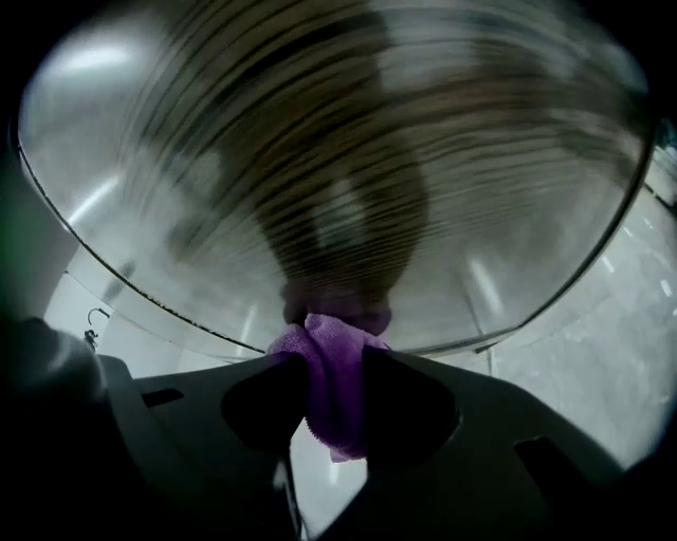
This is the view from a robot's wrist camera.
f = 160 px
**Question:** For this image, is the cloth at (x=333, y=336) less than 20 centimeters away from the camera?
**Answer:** Yes.

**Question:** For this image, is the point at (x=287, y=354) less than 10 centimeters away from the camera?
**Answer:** Yes.

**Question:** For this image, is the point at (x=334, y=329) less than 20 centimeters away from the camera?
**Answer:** Yes.

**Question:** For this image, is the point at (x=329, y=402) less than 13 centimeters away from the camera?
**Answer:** Yes.

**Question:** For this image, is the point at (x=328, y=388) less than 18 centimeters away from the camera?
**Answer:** Yes.

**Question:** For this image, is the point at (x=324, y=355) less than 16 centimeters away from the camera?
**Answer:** Yes.

